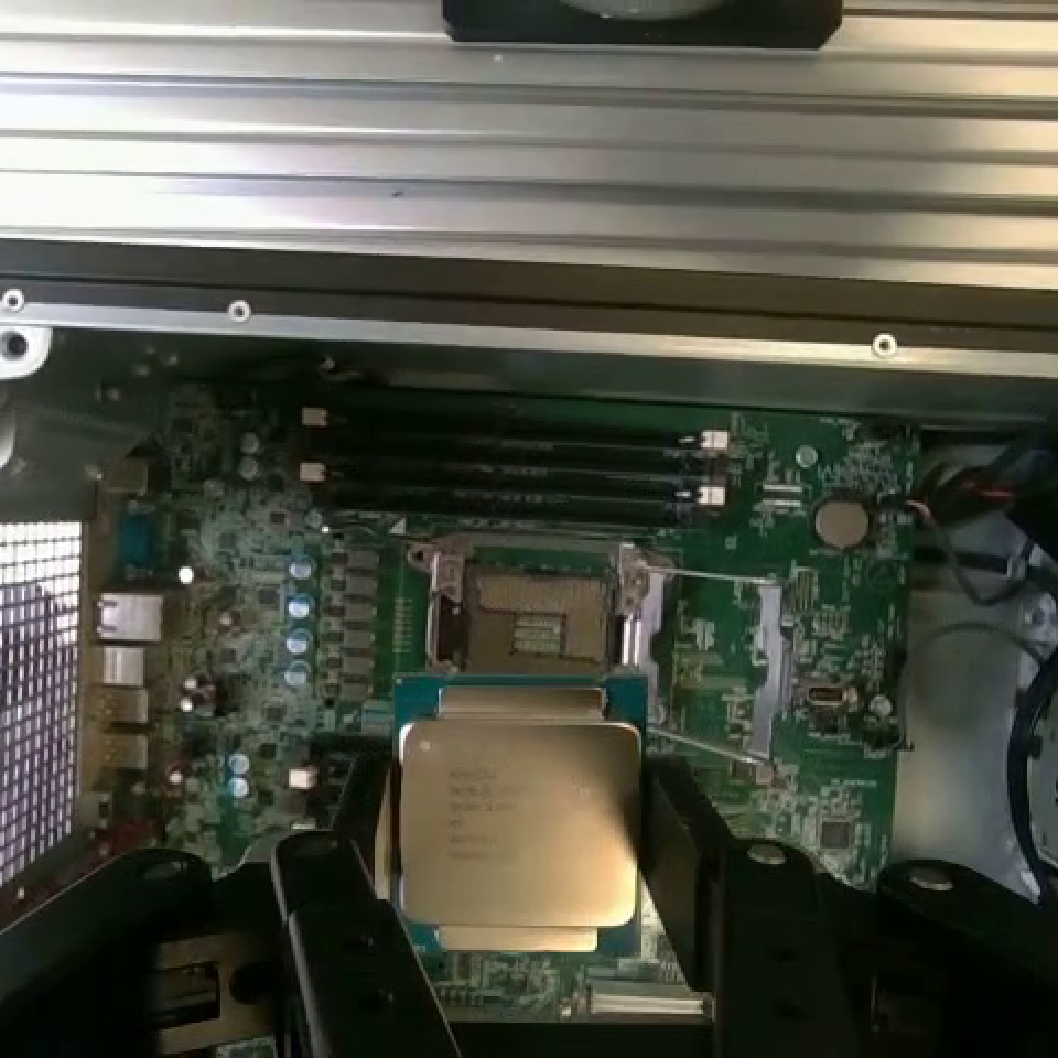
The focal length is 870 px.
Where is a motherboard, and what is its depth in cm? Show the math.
Pixel: (351, 541)
Edge pixels: (161, 624), (902, 639)
Size in pixels = sqrt((902 - 161)^2 + (639 - 624)^2) = 741 px
Physical size ≈ 28.6 cm
Depth = focal length * physical size / size in pixels = 870 * 28.6 / 741 = 33.6 cm
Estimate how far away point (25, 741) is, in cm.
26.7
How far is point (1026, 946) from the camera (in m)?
0.084
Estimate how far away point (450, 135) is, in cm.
34.6
